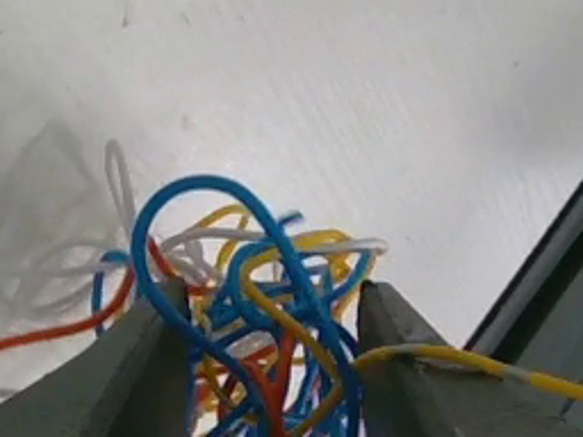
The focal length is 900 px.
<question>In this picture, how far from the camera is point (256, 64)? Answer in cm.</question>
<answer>about 23.3 centimetres</answer>
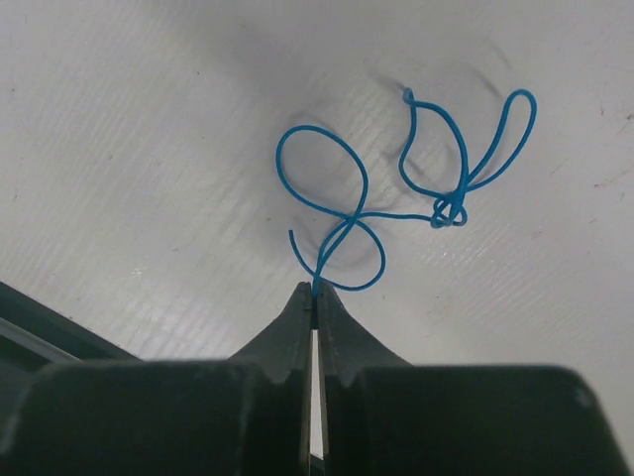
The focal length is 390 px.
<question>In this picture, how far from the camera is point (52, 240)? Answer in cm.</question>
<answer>about 17.0 centimetres</answer>
